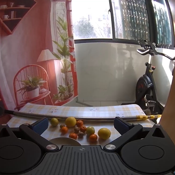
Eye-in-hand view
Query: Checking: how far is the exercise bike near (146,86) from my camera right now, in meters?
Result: Approximately 1.126 m
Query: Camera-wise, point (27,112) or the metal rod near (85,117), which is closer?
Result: The metal rod near (85,117)
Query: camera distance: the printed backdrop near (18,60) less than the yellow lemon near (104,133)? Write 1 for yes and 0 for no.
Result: 0
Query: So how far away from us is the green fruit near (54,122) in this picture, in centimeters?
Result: Approximately 50.9 cm
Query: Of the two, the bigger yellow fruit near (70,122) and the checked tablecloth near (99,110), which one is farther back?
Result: The checked tablecloth
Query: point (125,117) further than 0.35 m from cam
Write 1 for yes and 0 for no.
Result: 1
